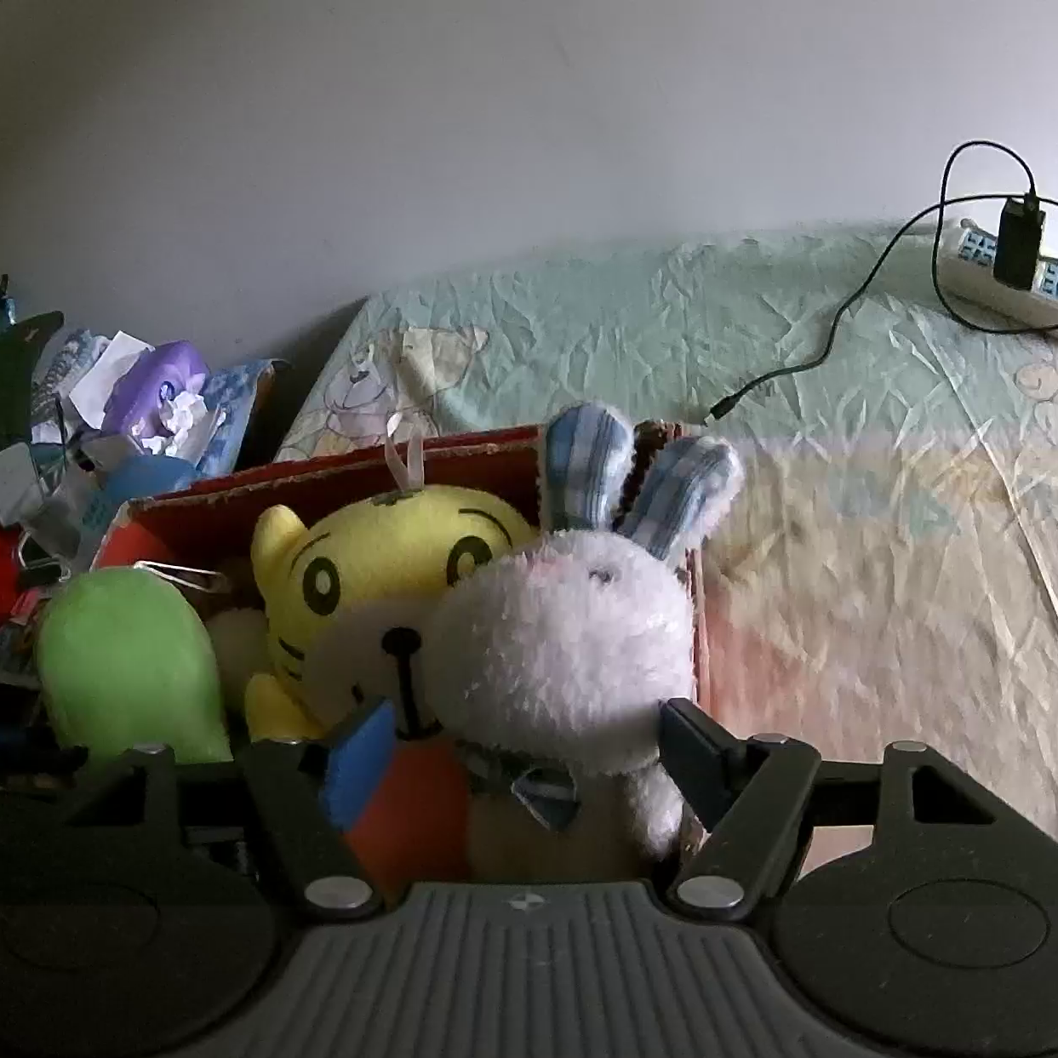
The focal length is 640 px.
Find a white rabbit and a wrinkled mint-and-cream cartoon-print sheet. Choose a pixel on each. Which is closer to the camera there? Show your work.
White rabbit: at (559, 651), depth: about 15.0 cm
Wrinkled mint-and-cream cartoon-print sheet: at (961, 551), depth: about 30.3 cm
Comparison: 15.0 < 30.3
Closer to the camera: white rabbit
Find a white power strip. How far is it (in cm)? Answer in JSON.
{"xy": [985, 289], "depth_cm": 39.7}
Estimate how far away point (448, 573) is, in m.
0.211
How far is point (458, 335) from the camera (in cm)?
54.9
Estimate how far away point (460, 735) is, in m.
0.167
